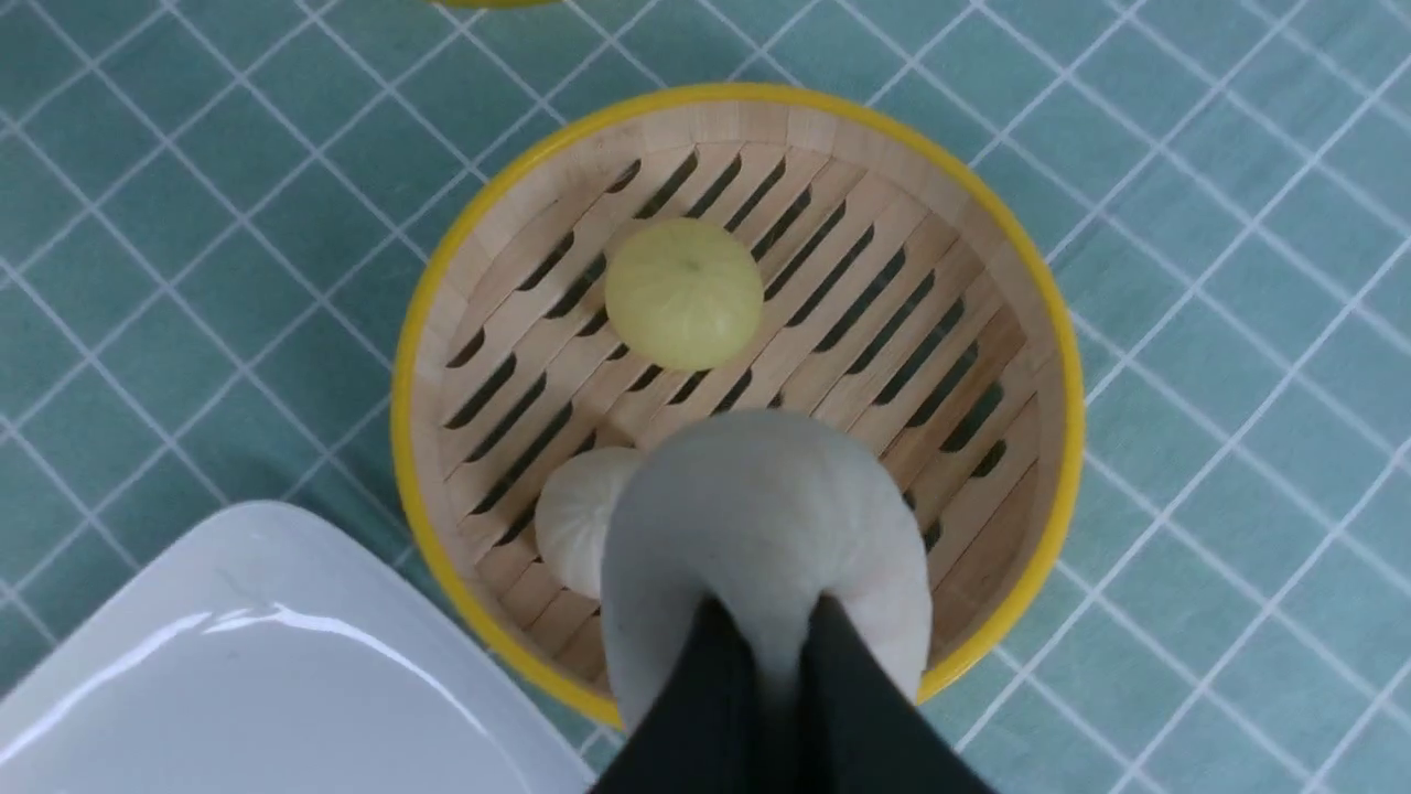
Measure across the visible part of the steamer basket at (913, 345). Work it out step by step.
Physical size ≈ 22.3 cm
Edges: (394, 425), (1078, 371)
Size in pixels = √((1078 - 394)² + (425 - 371)²) = 686 px
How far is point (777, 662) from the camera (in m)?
0.102
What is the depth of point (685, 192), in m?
0.379
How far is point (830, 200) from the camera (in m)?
0.379
